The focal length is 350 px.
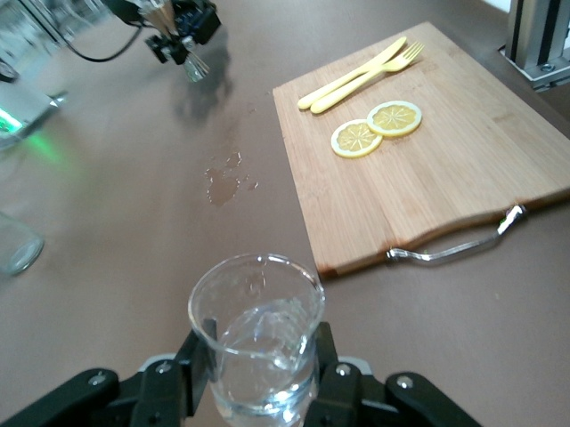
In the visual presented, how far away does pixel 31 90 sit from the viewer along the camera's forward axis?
0.886m

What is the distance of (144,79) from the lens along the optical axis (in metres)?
0.794

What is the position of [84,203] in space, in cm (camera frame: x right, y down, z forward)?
(-33.1, -1.9, 55.7)

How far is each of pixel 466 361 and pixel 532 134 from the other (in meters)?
0.209

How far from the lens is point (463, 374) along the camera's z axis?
9.11 inches

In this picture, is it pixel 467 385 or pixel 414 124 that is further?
pixel 414 124

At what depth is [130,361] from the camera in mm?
339

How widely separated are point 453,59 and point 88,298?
0.525m

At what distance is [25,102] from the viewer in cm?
86.3

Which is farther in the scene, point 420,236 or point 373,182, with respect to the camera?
point 373,182

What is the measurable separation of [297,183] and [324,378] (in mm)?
278

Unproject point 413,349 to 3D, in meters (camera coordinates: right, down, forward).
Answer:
(0.093, 0.099, 0.252)

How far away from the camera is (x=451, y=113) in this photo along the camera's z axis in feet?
1.162

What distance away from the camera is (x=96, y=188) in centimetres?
57.2

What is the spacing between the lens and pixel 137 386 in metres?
0.110

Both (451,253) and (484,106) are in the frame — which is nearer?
(451,253)

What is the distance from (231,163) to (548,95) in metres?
0.367
